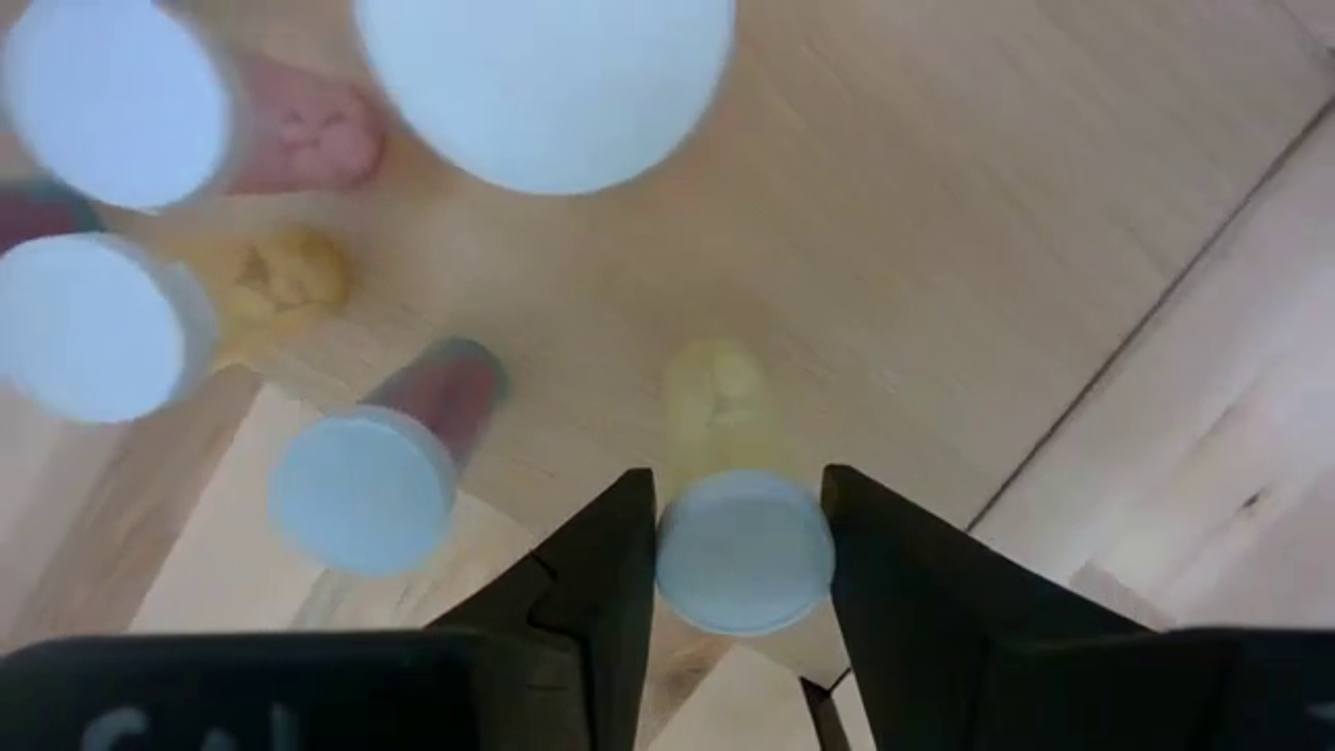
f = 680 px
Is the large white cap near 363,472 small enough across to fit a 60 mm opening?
Yes
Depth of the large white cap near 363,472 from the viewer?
Roughly 0.099 m
